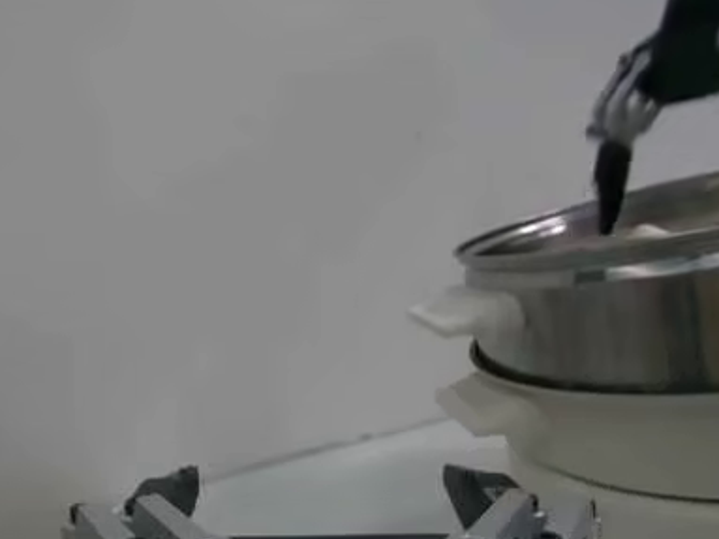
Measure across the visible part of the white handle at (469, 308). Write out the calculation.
Real span ~ 6.2 cm
Edges: (414, 317), (516, 302)
Span in the image = sqrt((516 - 414)**2 + (317 - 302)**2) = 103 px
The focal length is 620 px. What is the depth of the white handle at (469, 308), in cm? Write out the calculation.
Depth = focal length * real span / span in the image = 620 * 6.2 / 103 = 37.3 cm
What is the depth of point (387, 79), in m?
0.659
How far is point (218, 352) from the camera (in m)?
0.701
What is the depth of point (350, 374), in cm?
71.4
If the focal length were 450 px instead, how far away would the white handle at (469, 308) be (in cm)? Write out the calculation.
Depth = focal length * real span / span in the image = 450 * 6.2 / 103 = 27.1 cm
